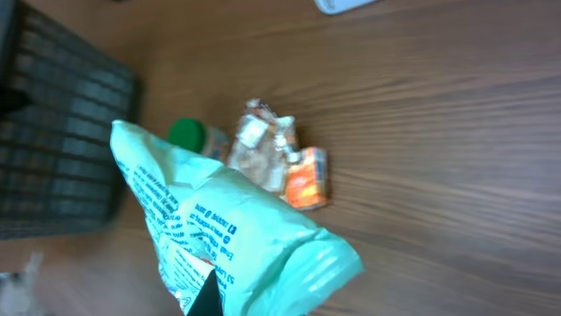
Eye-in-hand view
Prompt: From the image, estimate how long the orange packet near (307, 195) really is. Give it in millimetres.
Response: Approx. 76 millimeters

Prompt: Estimate depth: the orange packet near (307, 195). Give it in millimetres.
Response: Approx. 402 millimeters

Prompt: Can I get the width of the orange packet near (307, 195) (millimetres)?
Response: Approx. 52 millimeters

